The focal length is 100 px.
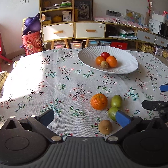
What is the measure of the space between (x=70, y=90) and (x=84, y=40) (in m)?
1.086

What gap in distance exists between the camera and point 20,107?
0.188 metres

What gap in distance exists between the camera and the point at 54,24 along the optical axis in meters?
0.898

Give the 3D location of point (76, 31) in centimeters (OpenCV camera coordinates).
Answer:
(-8.7, -62.1, 101.0)

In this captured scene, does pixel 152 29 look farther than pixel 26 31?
Yes

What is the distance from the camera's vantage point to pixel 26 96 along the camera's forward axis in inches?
8.55

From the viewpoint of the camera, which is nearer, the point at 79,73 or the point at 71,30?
the point at 79,73

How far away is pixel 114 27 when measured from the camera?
1.100 metres

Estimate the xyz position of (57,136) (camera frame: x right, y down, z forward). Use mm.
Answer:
(-20, 38, 61)

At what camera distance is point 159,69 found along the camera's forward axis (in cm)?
35.5

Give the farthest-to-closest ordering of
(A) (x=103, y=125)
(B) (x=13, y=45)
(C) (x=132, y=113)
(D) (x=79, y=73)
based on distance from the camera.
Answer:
(B) (x=13, y=45), (D) (x=79, y=73), (C) (x=132, y=113), (A) (x=103, y=125)

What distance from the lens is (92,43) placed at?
1207 mm

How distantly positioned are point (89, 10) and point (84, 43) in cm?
50.4

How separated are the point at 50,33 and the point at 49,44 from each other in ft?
1.167

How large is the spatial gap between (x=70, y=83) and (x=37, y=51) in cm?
106.7

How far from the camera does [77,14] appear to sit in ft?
3.253

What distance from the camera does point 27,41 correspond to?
0.931 meters

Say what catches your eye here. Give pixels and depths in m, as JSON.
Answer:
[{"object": "plate", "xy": [126, 64], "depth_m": 0.304}, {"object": "tablecloth", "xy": [64, 82], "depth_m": 0.259}]
